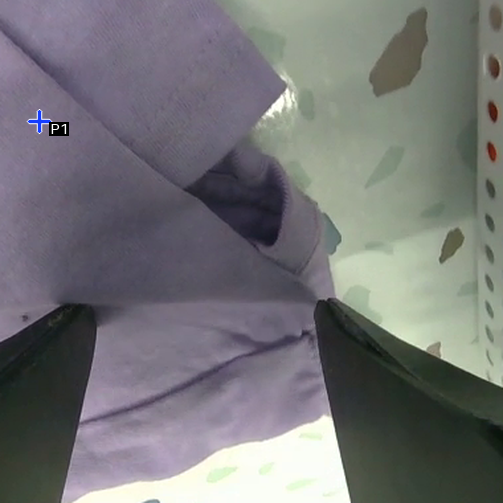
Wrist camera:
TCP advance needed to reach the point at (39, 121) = 15mm
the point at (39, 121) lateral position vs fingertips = left: 37mm
